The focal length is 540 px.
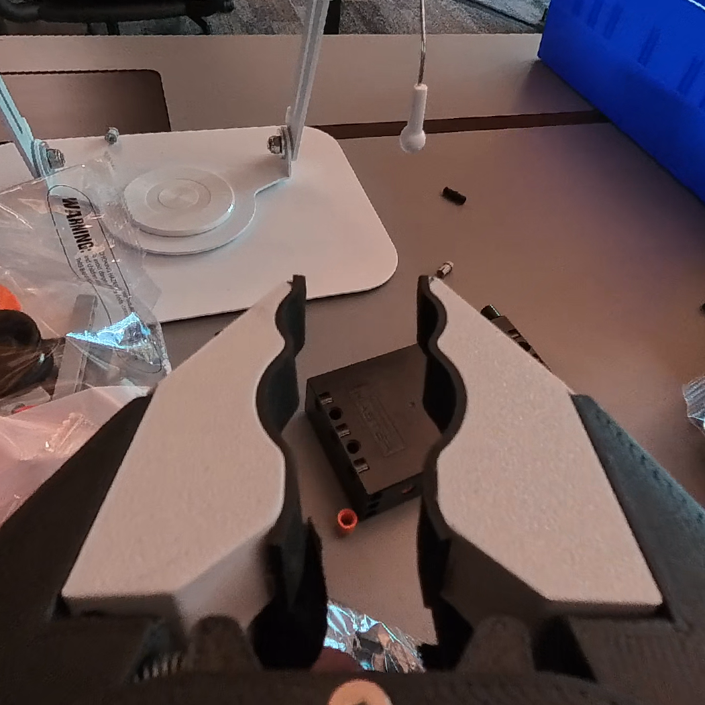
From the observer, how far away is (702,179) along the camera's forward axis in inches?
14.94

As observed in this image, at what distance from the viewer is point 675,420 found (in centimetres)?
26.1

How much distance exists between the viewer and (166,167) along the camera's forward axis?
0.33m

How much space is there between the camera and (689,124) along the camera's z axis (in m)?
0.38

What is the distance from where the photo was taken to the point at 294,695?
51 millimetres

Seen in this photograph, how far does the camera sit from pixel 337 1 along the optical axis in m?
1.78
